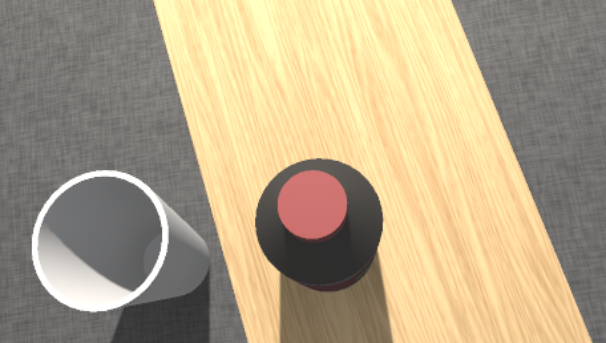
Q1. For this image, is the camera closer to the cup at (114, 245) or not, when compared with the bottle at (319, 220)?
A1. No

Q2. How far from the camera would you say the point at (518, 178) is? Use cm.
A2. 35.6 cm

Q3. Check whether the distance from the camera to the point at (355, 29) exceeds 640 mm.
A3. No

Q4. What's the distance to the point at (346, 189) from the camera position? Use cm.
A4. 25.1 cm

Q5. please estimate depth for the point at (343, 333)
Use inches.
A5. 13.4 in

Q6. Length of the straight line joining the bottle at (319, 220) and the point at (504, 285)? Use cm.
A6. 17.4 cm

